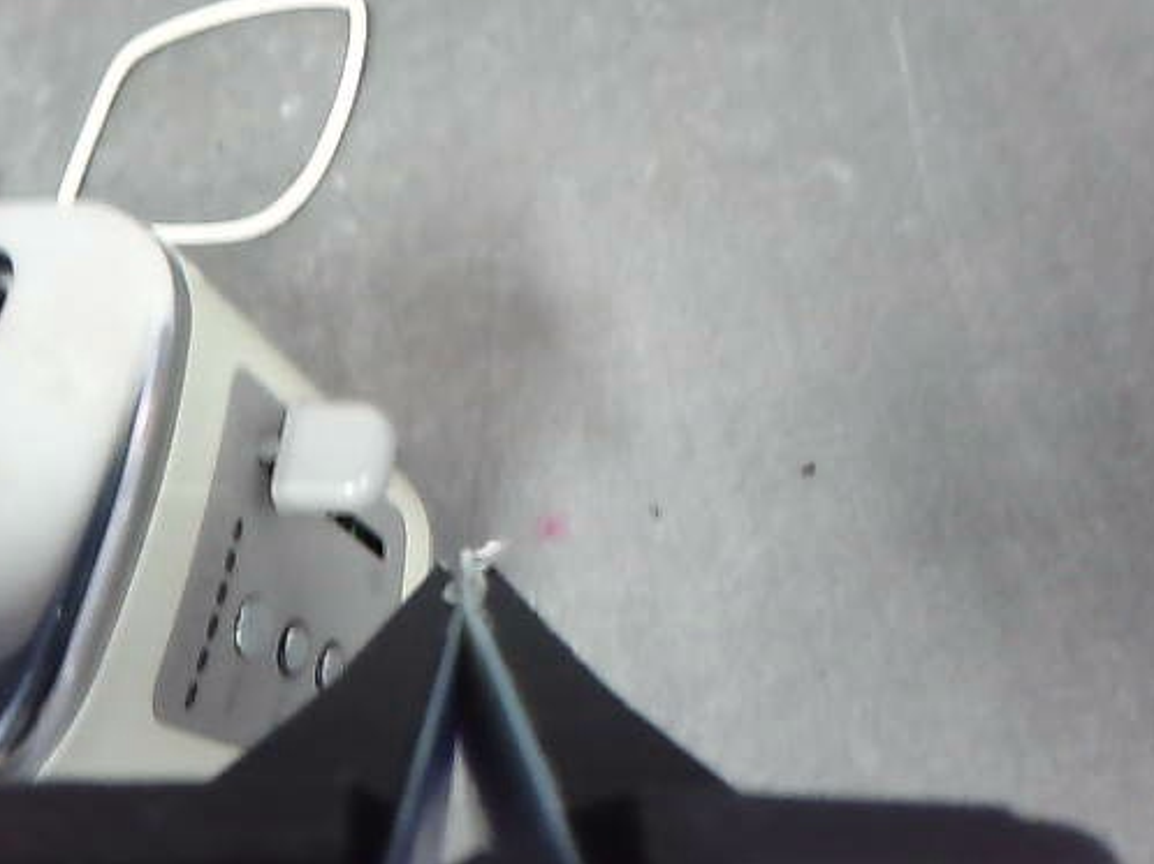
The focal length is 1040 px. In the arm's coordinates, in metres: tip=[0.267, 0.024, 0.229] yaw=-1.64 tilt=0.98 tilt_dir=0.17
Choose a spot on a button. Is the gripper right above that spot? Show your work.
Button: at (295, 642)
Spot straight below the gripper: (724, 852)
Offset right in the picture ≈ -0.088 m
Offset up in the picture ≈ 0.037 m
Picture right, in the arm's axes = (cos(yaw), sin(yaw)) = (cos(-1.64), sin(-1.64)) = (-0.069, -0.998)
Picture up, in the arm's axes = (-sin(yaw), cos(yaw)) = (0.998, -0.069)
Move = offset right × picture right + offset up × picture up = -0.088 × (-0.069, -0.998) + 0.037 × (0.998, -0.069) = (0.043, 0.085) m
Goal = tip + move = (0.267, 0.024) + (0.043, 0.085) = (0.310, 0.109) m
Length of the move = √(0.043² + 0.085²) = 0.095 m
Lined up (within 0.02 m)? 0.095 ≥ 0.02, so no
